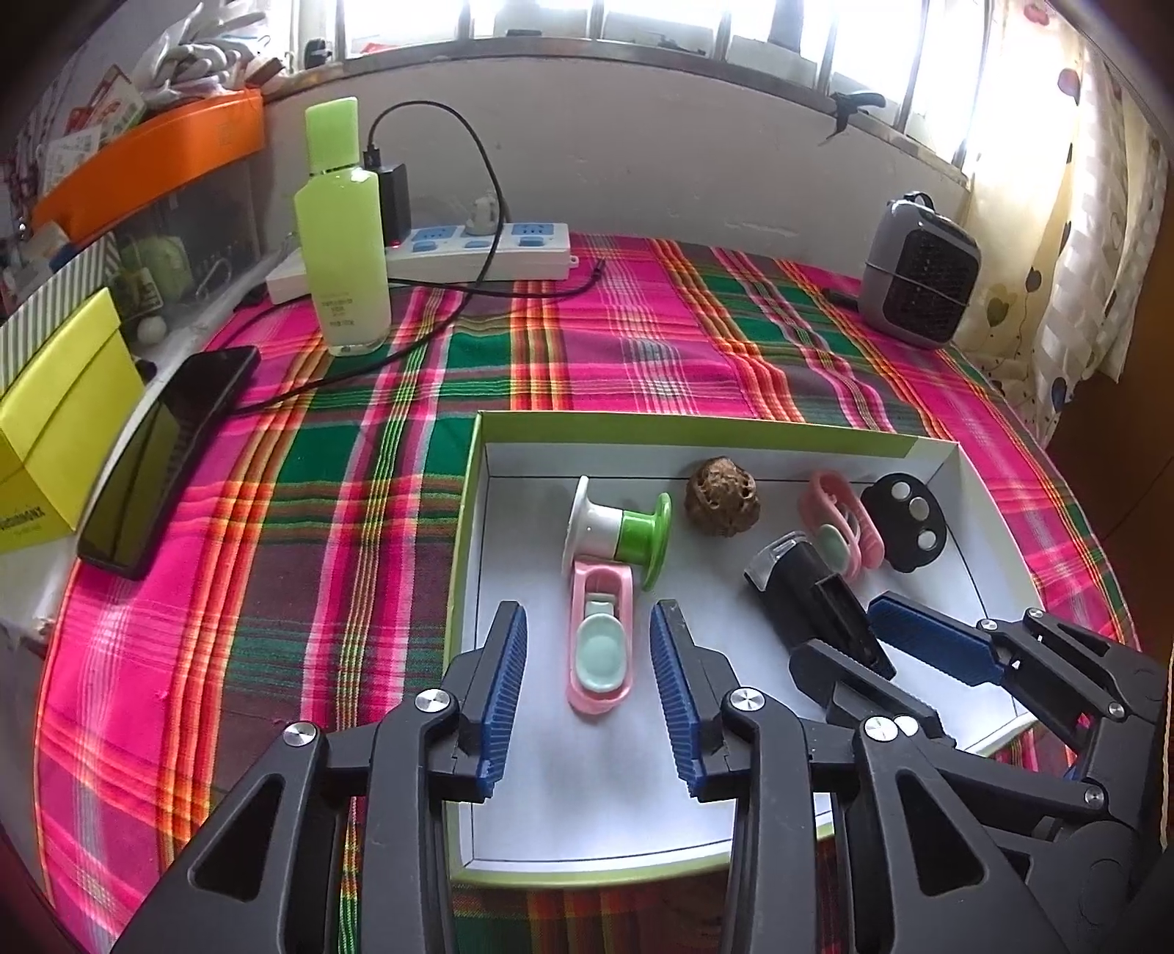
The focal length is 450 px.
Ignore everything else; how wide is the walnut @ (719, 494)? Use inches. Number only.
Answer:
1.2
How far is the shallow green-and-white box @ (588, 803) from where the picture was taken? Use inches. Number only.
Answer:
4.4
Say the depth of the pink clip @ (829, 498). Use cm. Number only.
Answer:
17.1
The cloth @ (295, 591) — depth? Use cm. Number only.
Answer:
14.5
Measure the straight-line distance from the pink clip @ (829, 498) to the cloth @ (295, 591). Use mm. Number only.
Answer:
218
